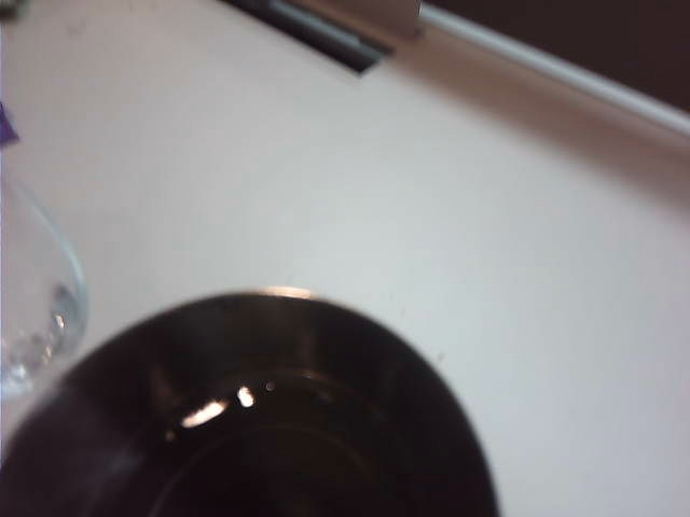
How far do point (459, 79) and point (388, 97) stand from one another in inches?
3.27

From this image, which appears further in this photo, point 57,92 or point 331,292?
point 57,92

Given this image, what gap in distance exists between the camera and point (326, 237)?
0.389 meters

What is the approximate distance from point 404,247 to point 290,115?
0.637 ft

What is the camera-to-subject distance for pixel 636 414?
11.99 inches

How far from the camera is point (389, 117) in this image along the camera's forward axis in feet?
1.577

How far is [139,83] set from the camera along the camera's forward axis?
0.516 metres

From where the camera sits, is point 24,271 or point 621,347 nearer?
point 621,347

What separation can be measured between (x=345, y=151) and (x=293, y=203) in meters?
0.078

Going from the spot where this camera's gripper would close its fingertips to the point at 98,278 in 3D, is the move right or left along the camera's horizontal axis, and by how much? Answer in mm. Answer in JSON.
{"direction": "left", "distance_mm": 178}

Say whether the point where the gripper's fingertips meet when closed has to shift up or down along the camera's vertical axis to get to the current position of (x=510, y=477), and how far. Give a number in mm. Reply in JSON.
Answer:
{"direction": "down", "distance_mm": 90}

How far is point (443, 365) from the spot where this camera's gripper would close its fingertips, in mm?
240

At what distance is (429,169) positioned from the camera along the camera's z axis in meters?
0.437

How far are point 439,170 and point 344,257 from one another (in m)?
0.128

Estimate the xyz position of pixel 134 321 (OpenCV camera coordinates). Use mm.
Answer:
(-151, 45, 344)

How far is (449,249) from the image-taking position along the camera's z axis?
382 mm

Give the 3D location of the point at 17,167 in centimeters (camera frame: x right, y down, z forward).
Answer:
(-29.7, -8.0, 43.8)

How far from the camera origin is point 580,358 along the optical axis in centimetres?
32.7

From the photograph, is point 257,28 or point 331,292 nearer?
point 331,292

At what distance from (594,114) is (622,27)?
80mm

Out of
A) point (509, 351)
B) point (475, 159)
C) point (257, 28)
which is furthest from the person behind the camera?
point (257, 28)

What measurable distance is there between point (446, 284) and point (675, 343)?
0.156 metres

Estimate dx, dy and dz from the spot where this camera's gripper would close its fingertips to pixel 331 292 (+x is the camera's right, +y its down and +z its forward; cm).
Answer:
(-0.6, -1.1, 26.2)

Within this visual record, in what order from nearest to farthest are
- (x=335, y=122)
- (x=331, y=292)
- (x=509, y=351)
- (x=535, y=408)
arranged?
(x=535, y=408), (x=509, y=351), (x=331, y=292), (x=335, y=122)

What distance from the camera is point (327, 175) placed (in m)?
0.432

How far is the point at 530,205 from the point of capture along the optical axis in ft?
1.345

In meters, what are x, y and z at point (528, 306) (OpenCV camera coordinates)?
(0.127, 0.035, 0.351)
